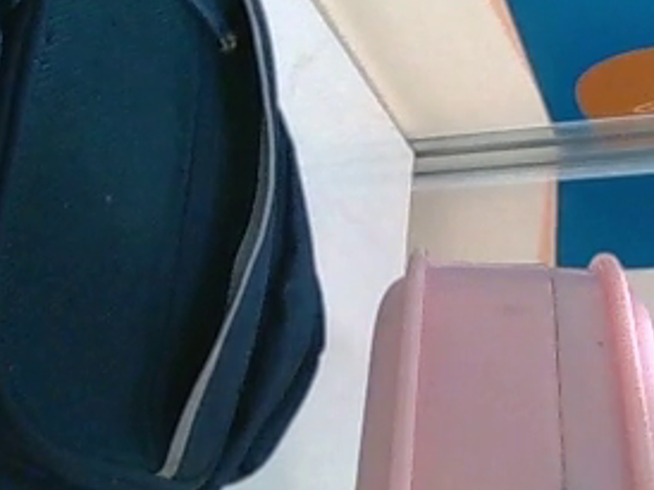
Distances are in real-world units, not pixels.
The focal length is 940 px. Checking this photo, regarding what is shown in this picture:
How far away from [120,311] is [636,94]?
0.617 meters

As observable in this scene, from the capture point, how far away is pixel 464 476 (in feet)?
0.263

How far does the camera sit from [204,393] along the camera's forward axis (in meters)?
0.352

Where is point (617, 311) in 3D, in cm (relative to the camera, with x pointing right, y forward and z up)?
(2.9, 9.2, -0.7)

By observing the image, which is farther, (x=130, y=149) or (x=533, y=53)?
(x=533, y=53)

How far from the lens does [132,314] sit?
13.04 inches

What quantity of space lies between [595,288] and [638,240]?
0.793m

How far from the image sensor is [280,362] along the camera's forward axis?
437 mm

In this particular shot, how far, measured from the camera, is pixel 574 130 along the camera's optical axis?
0.875m

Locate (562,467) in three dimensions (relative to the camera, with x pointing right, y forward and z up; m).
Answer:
(0.021, 0.080, -0.020)

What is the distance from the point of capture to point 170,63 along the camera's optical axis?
37.7 cm

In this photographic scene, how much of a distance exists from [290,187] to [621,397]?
37.3cm

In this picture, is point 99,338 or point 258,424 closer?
point 99,338

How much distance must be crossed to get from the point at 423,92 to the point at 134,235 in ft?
1.820

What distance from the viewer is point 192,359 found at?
1.211ft

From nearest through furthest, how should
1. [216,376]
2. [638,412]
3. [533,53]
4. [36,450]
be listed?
[638,412] < [36,450] < [216,376] < [533,53]

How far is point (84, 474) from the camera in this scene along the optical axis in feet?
0.975

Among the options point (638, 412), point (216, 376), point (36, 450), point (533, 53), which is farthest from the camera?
point (533, 53)

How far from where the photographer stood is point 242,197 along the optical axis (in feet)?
1.335

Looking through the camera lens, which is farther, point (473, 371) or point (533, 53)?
point (533, 53)

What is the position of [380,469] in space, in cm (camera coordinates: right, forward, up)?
(0.5, 8.2, -2.0)

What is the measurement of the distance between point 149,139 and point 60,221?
0.214 ft

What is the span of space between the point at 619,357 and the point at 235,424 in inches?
13.31
